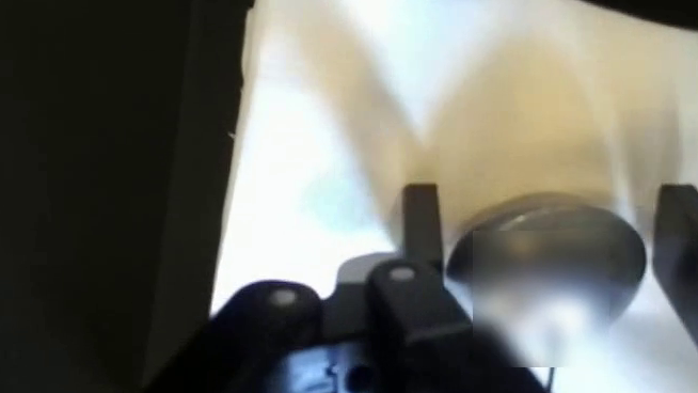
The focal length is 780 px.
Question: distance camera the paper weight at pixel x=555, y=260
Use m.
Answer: 0.153

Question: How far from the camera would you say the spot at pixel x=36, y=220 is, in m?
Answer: 0.277

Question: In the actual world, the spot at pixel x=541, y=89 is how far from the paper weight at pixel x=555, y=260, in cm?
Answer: 3.5

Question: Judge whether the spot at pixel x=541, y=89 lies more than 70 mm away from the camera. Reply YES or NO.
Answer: YES.

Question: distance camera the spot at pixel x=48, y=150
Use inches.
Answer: 10.5

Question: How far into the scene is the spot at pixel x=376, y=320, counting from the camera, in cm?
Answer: 12.0

